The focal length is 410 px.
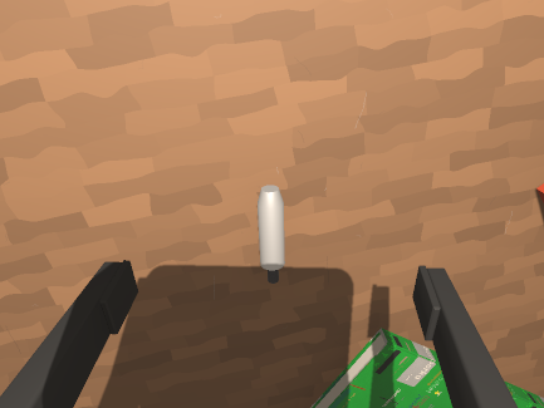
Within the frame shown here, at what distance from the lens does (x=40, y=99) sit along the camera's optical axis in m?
0.16

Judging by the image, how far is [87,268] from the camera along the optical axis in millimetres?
196

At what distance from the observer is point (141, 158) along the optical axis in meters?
0.17

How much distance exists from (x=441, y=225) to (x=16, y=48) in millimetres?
198

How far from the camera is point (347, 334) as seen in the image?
23.5 cm

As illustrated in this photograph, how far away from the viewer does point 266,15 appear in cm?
15.4

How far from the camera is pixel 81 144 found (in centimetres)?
17.0

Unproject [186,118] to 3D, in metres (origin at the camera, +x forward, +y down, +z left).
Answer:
(0.169, -0.035, 0.034)

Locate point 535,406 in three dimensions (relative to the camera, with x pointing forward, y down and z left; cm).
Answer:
(27.0, 13.9, -18.2)

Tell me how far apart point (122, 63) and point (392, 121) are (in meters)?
0.11

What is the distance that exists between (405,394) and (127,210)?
19.6 cm

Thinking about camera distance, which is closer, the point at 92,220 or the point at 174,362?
the point at 92,220

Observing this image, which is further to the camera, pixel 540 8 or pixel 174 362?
pixel 174 362

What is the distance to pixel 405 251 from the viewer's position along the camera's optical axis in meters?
0.21

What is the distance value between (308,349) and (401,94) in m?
0.15

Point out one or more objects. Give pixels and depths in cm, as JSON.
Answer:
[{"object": "plug", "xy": [272, 231], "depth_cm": 18.4}]

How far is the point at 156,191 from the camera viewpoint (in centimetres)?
18.2
